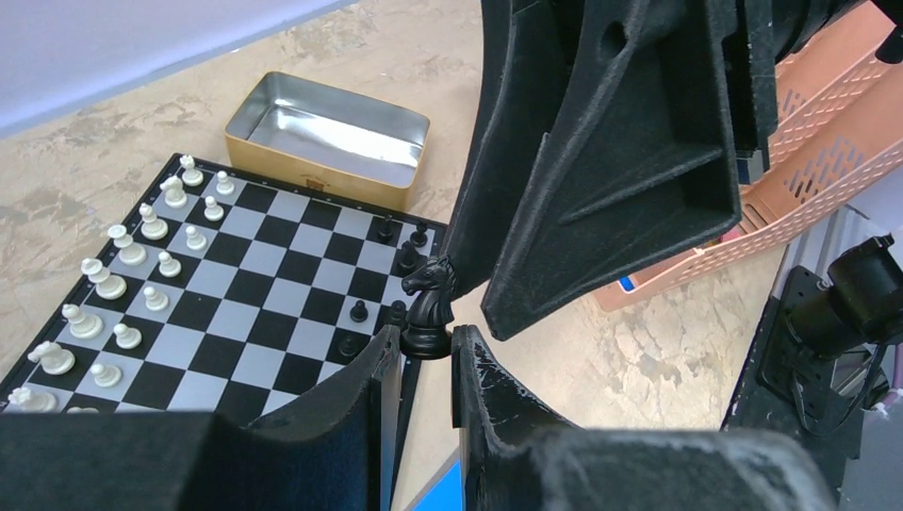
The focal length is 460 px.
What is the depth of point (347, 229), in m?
0.446
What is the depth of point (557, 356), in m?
0.441
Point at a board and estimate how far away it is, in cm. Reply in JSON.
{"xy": [240, 346], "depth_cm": 36.2}
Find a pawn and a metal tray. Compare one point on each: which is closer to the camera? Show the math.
Pawn: pixel (108, 373), depth ~ 32.4 cm
Metal tray: pixel (317, 122), depth ~ 53.1 cm
Comparison: 32.4 < 53.1
Closer to the camera: pawn
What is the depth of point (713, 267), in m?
0.527
